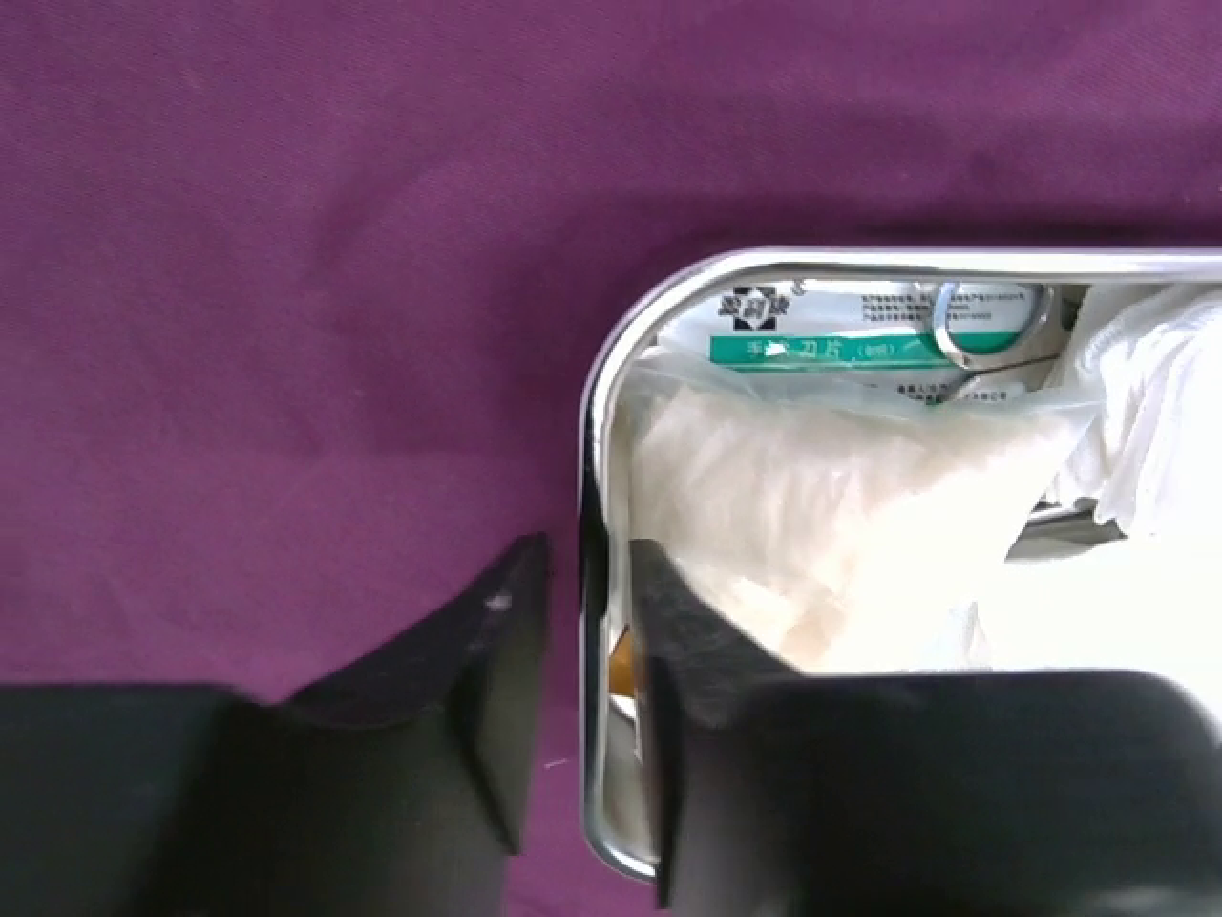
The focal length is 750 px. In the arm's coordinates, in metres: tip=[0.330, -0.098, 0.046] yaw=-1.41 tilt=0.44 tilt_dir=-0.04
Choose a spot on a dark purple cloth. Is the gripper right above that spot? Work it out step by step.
Dark purple cloth: pixel (325, 247)
Going straight down, the gripper lands at: (587, 550)
Gap right in the picture ~ -0.048 m
Gap up in the picture ~ 0.055 m
Picture right, in the arm's axes = (cos(yaw), sin(yaw)) = (cos(-1.41), sin(-1.41)) = (0.160, -0.987)
Picture up, in the arm's axes = (-sin(yaw), cos(yaw)) = (0.987, 0.160)
Move = gap right * picture right + gap up * picture up = -0.048 * (0.160, -0.987) + 0.055 * (0.987, 0.160) = (0.047, 0.056) m
Target = tip + move = (0.330, -0.098) + (0.047, 0.056) = (0.377, -0.042) m
Distance to move = sqrt(0.047**2 + 0.056**2) = 0.073 m
Lined up (within 0.02 m)? 0.073 >= 0.02, so no
